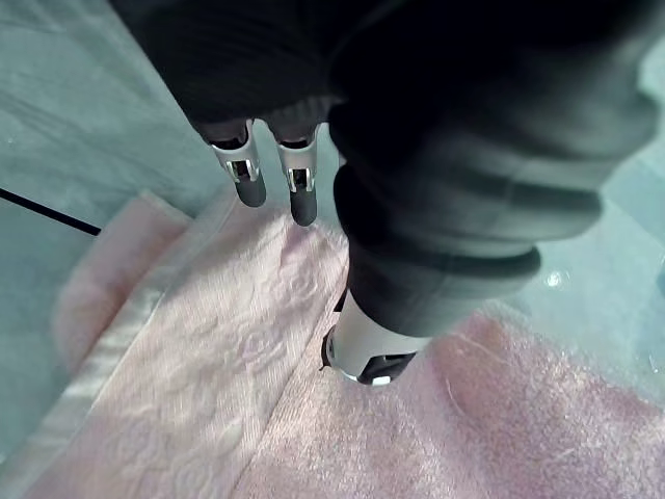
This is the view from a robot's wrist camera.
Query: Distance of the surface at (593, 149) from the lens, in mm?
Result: 52
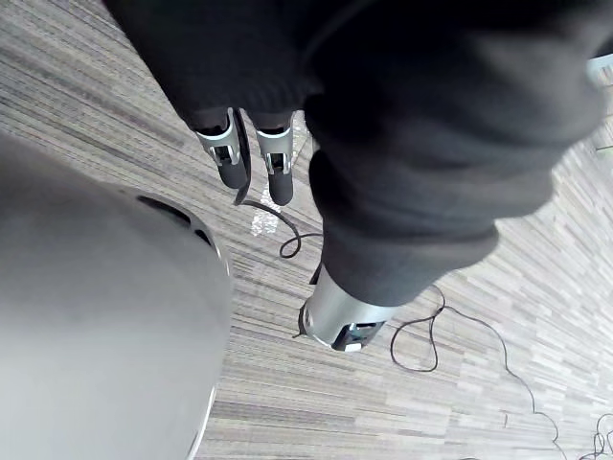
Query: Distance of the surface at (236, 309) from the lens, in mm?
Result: 667
